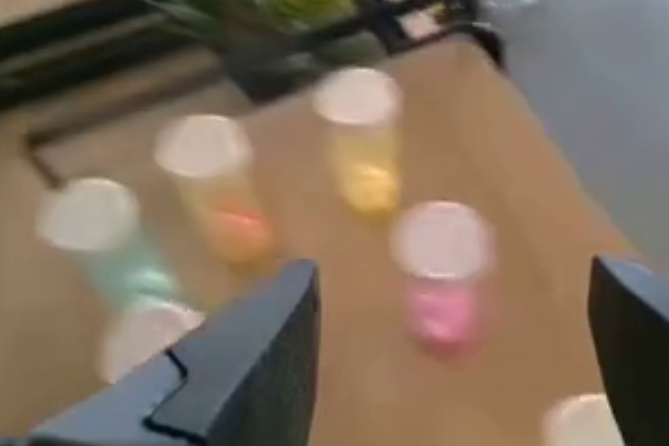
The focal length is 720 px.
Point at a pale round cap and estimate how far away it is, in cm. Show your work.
Location: (440, 230)
Endpoints: (393, 240), (491, 240)
Span in pixels = 491 − 393 = 98 px
True span ≈ 2.9 cm
Distance from the camera = focal length × true span / span in pixels = 720 × 2.9 / 98 = 21.3 cm
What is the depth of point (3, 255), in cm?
46.0
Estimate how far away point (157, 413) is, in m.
0.061
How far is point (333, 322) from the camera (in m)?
0.265
